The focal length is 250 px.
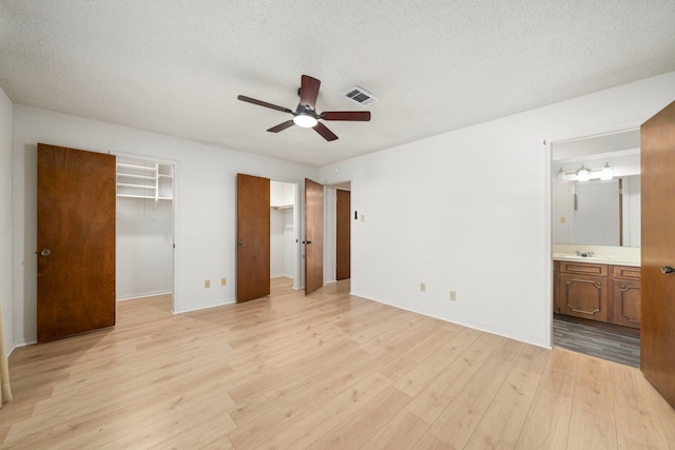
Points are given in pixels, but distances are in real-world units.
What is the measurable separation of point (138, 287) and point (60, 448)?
346 centimetres

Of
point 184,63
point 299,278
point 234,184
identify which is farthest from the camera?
point 299,278

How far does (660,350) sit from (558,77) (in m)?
2.18

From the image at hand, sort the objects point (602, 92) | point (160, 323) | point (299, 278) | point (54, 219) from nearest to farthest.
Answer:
point (602, 92), point (54, 219), point (160, 323), point (299, 278)

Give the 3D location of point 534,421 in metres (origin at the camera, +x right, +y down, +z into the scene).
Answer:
(1.24, 1.24, 1.57)

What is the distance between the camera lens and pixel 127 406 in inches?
66.6

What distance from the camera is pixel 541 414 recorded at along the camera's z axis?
162 centimetres

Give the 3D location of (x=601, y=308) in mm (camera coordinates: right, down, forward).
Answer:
(3140, 990, 2949)

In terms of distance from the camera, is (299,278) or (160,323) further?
(299,278)

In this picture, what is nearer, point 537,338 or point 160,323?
point 537,338

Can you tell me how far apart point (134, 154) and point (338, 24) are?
312 cm

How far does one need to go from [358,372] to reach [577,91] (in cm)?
317

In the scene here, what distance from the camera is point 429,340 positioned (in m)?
2.66

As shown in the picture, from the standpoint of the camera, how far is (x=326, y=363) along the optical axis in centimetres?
222

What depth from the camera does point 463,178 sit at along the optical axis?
3.10m

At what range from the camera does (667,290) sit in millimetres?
1714

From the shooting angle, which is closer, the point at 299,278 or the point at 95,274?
the point at 95,274

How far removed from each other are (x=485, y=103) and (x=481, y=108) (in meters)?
0.09

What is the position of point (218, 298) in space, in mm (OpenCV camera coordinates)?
(-1861, 1158, 3893)

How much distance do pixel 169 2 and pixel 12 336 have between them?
3.45 metres

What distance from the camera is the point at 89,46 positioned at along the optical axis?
1.72 m

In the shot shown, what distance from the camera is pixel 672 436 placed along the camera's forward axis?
4.69 feet

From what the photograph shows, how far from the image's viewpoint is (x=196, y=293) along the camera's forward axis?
3676 millimetres
